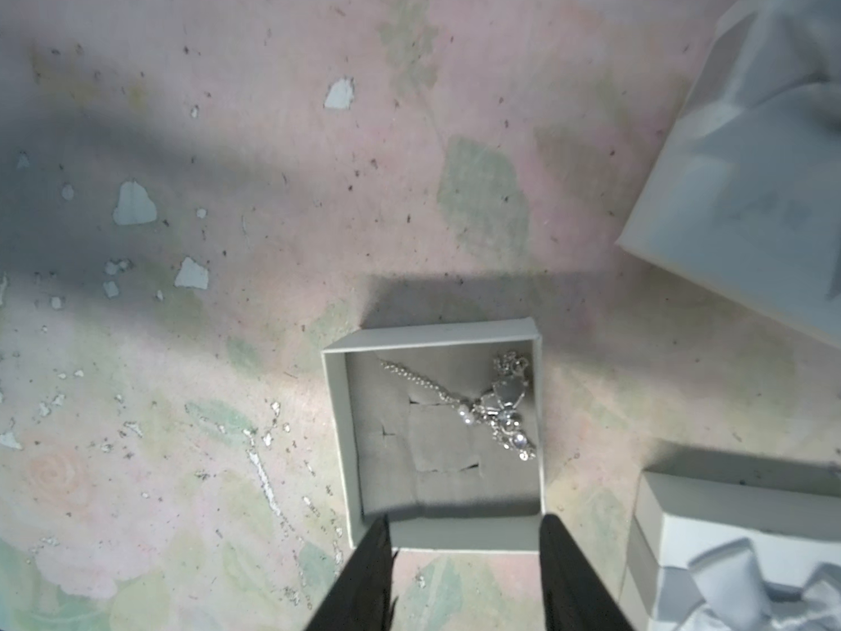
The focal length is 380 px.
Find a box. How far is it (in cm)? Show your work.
Location: (427, 470)
Opposite edges: (337, 439), (541, 435)
Apparent span = √((541 - 337)² + (439 - 435)²) = 204 px
Actual span ≈ 8.1 cm
Distance = focal length · actual span / apparent span = 380 · 8.1 / 204 = 15.1 cm
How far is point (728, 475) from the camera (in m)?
0.147
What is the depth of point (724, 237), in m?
0.103
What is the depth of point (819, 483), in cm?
14.3
